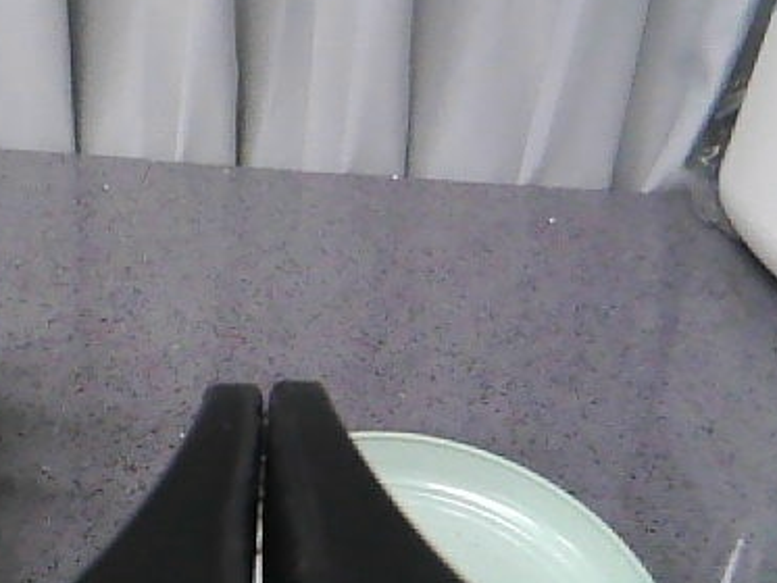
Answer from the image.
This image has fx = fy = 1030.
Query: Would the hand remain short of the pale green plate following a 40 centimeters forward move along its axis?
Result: No.
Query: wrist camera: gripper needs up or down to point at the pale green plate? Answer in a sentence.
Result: To face the pale green plate head-on, the arm should shift in its camera frame down.
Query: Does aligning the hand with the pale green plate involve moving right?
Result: Yes.
